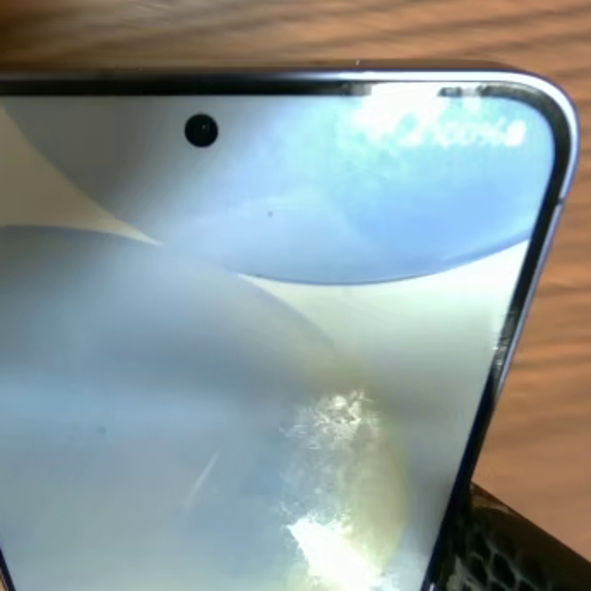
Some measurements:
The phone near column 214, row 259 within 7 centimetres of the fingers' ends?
Yes
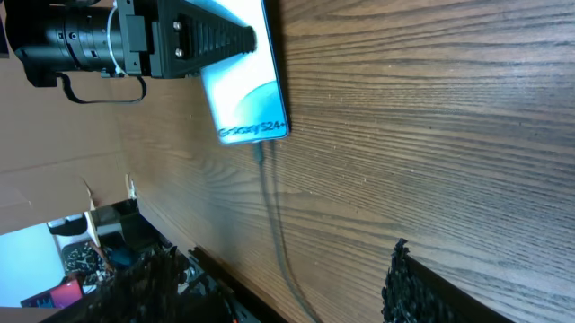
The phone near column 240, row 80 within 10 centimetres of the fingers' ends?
No
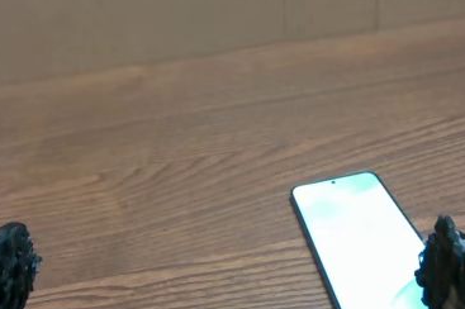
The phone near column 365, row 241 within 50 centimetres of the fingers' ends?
Yes
